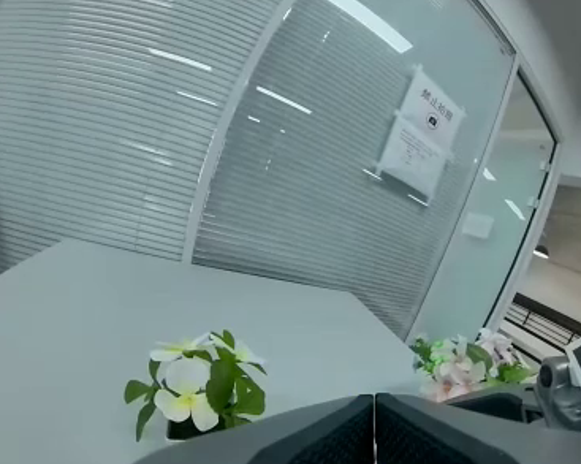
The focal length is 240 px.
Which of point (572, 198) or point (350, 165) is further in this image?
point (572, 198)

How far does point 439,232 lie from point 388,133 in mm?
536

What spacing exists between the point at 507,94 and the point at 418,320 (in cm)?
141.1

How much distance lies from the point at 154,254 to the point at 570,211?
5.380m

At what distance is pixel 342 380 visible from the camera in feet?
1.230

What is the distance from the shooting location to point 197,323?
464mm

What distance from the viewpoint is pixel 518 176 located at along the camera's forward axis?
1.158 metres

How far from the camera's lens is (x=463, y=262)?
1150 mm

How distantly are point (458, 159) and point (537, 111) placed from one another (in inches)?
43.68

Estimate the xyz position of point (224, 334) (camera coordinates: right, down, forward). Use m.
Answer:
(-0.071, 0.100, 0.235)

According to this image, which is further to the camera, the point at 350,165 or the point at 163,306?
the point at 350,165

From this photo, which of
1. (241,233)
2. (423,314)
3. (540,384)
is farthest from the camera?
(423,314)

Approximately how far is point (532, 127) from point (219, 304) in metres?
2.138

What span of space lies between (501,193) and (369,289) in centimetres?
110.7

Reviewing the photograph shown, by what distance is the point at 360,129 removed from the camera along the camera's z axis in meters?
0.840

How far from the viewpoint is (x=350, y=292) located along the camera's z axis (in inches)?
37.92

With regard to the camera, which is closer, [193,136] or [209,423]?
[209,423]

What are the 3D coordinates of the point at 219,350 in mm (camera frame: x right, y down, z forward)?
(-69, 102, 205)

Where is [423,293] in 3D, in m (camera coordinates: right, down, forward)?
(0.679, 0.309, 1.073)

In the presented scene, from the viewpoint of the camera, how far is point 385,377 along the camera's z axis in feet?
1.314

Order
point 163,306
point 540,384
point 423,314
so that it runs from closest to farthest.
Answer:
point 540,384 < point 163,306 < point 423,314

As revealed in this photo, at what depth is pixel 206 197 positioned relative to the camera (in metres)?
0.762

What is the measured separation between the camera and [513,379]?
0.180m
